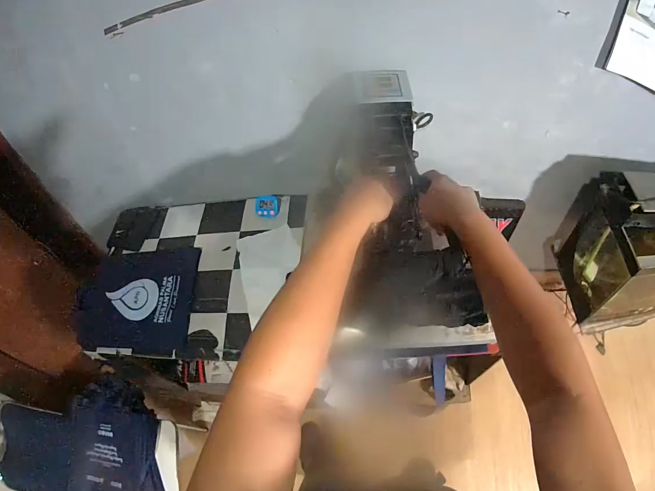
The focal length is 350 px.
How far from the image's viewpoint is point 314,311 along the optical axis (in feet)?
1.213

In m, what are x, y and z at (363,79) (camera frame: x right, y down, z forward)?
(0.073, -0.383, 0.743)

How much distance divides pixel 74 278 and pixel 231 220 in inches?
24.26

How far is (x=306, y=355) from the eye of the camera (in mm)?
353

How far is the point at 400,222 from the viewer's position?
614 millimetres

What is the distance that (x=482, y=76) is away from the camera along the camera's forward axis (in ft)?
2.550

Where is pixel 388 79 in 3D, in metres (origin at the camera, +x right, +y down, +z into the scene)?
(0.132, -0.388, 0.749)

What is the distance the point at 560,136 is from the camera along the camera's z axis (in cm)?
90.1

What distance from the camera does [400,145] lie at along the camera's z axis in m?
0.697

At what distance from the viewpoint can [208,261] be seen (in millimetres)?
956

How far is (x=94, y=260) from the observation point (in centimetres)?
103.0

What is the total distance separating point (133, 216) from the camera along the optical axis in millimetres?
1099

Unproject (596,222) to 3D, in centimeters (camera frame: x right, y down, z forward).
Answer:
(104.7, -11.7, 109.6)
